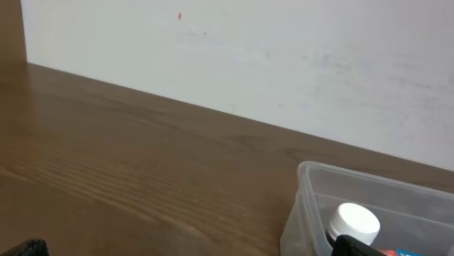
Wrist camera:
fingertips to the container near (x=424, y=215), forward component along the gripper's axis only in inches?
6.7
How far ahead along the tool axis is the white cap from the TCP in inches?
3.6
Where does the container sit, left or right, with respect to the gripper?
right
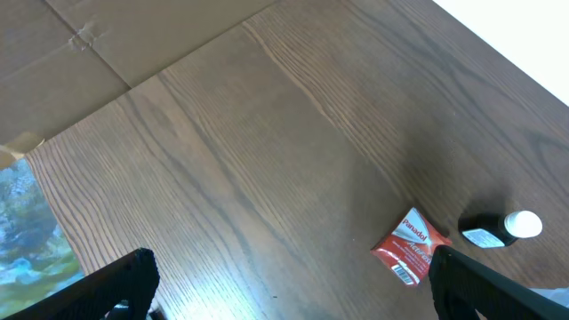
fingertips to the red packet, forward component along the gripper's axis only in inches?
9.1
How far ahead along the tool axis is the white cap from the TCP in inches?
7.8
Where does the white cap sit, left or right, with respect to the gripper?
right
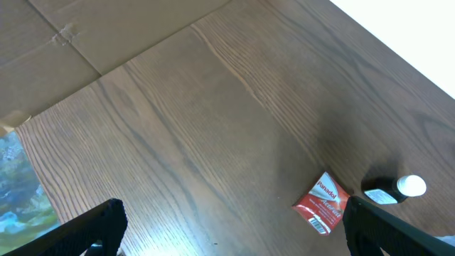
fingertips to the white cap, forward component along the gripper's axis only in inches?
7.7
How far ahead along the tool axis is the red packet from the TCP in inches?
8.9
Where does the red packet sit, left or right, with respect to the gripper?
right
